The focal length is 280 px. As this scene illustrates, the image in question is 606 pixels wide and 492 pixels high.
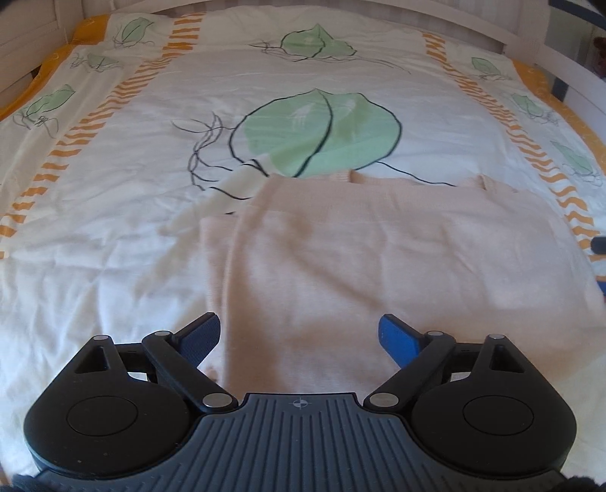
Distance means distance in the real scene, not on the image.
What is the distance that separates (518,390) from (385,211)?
0.662 feet

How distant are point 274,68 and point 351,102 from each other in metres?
0.24

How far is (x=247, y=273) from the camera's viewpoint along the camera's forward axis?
195mm

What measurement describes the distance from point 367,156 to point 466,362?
261 millimetres

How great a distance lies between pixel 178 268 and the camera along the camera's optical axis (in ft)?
0.66

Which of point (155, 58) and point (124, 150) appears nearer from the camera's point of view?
point (124, 150)

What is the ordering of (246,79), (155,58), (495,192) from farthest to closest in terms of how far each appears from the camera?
(155,58), (246,79), (495,192)

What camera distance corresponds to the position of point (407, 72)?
1.725 ft

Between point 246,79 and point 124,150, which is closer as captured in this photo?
point 124,150

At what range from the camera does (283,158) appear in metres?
0.29

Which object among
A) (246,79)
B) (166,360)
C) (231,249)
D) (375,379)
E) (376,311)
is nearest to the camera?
(166,360)

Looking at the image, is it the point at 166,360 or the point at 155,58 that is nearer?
the point at 166,360

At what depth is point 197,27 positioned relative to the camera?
0.60 meters

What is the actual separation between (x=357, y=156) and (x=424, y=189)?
8.4cm

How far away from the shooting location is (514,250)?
0.21 metres

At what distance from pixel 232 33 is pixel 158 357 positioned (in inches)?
35.08

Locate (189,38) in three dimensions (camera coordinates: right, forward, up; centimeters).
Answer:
(-32.7, 61.2, 63.9)

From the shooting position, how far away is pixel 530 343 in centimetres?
15.6

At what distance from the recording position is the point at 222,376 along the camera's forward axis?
0.499ft

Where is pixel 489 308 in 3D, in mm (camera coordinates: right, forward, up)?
(144, 176, -42)

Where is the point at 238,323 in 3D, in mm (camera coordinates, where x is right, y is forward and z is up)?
(-39, 173, -44)

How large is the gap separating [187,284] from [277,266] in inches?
2.62

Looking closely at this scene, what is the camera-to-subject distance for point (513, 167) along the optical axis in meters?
0.32
